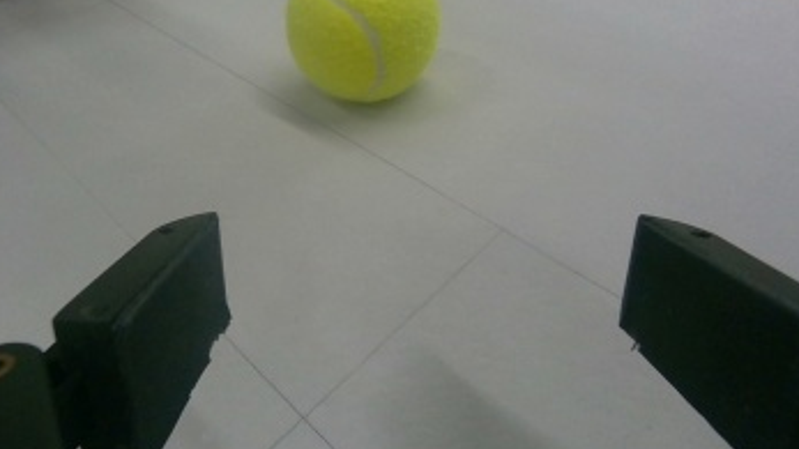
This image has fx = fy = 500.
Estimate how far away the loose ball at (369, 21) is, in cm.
20.4
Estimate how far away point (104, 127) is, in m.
0.23
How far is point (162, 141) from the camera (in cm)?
21.8
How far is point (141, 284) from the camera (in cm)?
7.0
